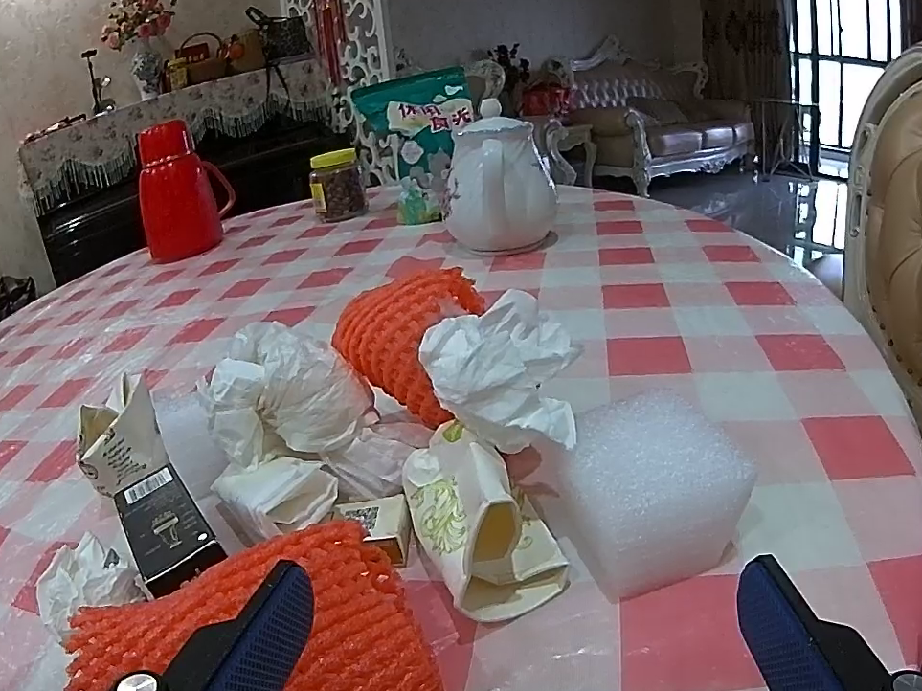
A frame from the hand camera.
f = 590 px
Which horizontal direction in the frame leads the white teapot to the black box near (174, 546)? left
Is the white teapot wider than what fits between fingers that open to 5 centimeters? yes
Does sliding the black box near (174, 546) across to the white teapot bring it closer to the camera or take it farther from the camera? farther
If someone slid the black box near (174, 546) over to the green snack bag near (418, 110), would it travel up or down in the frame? up
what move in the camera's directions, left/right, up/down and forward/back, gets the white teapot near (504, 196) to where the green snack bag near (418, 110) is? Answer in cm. left: 12.7 centimeters, up: 19.9 centimeters and forward: 15.9 centimeters
